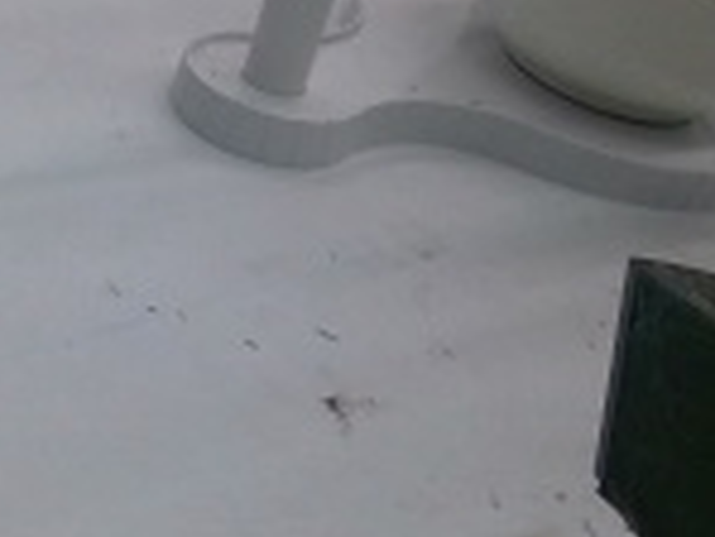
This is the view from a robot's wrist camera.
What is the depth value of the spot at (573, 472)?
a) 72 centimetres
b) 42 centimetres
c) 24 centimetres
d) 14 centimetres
c
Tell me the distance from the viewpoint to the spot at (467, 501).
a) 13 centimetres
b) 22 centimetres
b
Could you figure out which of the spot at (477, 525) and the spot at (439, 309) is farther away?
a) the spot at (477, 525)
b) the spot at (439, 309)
b
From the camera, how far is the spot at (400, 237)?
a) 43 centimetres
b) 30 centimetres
b
